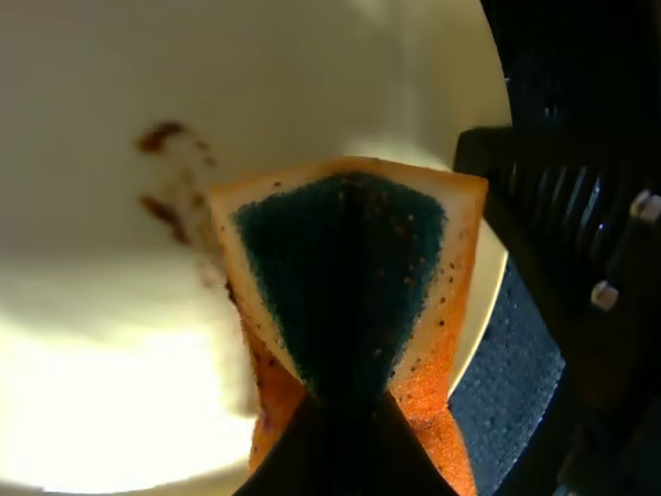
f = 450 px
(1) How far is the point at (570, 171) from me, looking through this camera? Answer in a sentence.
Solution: Seen from the camera, the point at (570, 171) lies at a depth of 9.2 centimetres.
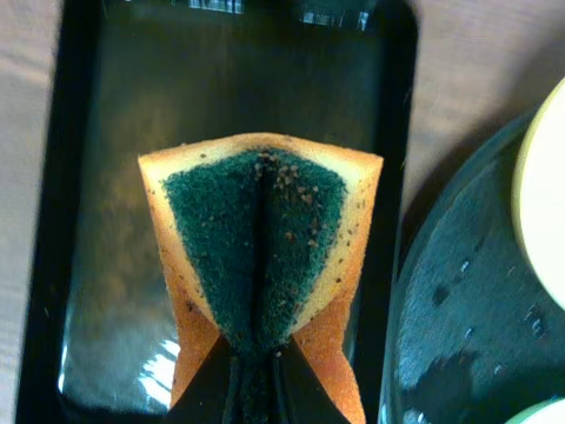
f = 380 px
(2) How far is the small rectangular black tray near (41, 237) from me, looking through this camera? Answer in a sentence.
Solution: Seen from the camera, the small rectangular black tray near (41, 237) lies at a depth of 18.7 centimetres.
